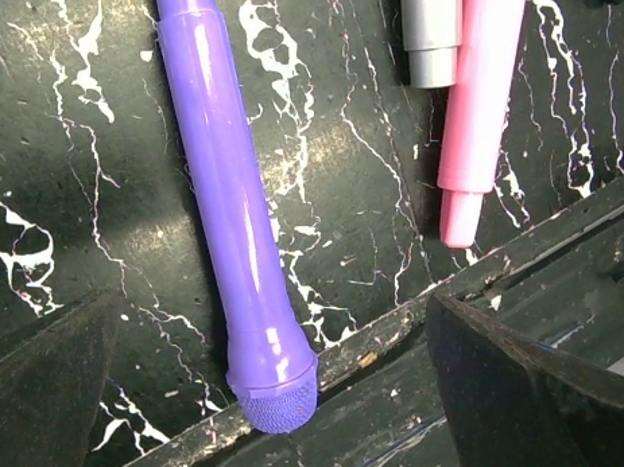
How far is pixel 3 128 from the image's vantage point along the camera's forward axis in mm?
230

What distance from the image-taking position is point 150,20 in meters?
0.246

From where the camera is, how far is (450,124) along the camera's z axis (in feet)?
1.010

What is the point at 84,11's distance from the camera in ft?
0.768

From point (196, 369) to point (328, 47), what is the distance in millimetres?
193

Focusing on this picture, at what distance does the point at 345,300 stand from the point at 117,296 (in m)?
0.135

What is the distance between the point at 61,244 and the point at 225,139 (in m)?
0.097

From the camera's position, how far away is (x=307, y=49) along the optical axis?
0.282 m

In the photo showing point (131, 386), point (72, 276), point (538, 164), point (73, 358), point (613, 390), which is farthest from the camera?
point (538, 164)

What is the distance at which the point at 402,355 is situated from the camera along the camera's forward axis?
0.360 meters

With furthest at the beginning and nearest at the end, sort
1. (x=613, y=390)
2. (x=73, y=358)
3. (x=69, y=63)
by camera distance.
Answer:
(x=69, y=63) → (x=73, y=358) → (x=613, y=390)

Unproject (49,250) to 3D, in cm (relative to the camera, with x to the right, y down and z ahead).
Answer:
(-12.8, 0.9, 24.9)

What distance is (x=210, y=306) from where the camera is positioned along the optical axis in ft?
0.953

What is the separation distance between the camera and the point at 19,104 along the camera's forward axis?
0.231 meters

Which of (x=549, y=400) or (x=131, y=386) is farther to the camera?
(x=131, y=386)

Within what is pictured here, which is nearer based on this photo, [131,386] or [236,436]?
[131,386]

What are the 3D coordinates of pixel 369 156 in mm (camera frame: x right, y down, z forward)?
(33, -45, 312)

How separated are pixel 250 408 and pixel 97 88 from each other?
0.176 metres

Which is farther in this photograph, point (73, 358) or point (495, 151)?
point (495, 151)

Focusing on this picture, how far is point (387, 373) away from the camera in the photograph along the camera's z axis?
358mm

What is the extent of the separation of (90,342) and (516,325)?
1.121ft

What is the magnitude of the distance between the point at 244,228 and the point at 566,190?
24.9cm

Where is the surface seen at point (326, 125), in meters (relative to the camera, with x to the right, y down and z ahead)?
(0.008, -0.060, 0.296)
